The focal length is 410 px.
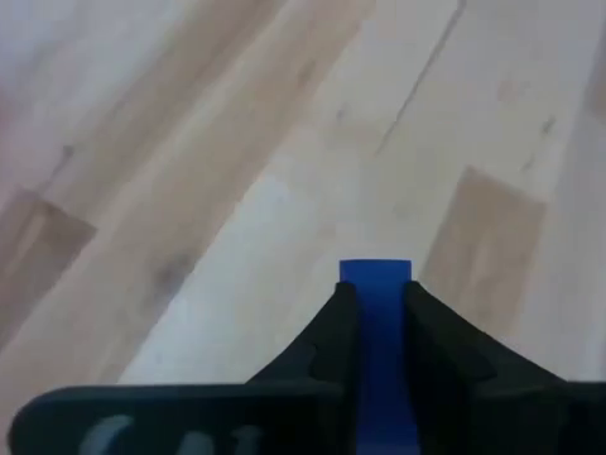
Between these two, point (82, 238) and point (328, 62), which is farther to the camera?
point (328, 62)

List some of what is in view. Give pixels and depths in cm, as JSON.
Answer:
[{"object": "tiny blue rectangular eraser", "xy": [374, 285], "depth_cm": 10.4}]

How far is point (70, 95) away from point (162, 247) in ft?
0.302

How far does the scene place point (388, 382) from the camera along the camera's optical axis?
9.6cm

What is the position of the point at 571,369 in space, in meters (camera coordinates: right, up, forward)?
(0.115, -0.061, 0.163)

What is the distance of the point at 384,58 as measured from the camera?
224 mm

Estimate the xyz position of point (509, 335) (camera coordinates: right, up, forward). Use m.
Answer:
(0.089, -0.047, 0.168)

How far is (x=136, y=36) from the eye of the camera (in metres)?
0.221

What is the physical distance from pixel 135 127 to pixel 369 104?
0.377ft

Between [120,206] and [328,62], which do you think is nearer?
[120,206]

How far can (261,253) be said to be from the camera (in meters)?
0.179

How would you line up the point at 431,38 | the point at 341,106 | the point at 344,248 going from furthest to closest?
the point at 431,38 → the point at 341,106 → the point at 344,248

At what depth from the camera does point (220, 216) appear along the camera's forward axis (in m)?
0.185

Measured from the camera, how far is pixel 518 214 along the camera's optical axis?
19.1 cm

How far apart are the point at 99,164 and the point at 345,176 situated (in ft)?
0.366

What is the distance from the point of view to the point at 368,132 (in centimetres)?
20.5

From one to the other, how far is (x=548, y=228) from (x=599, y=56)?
13.1 cm

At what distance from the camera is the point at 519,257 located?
0.598 ft
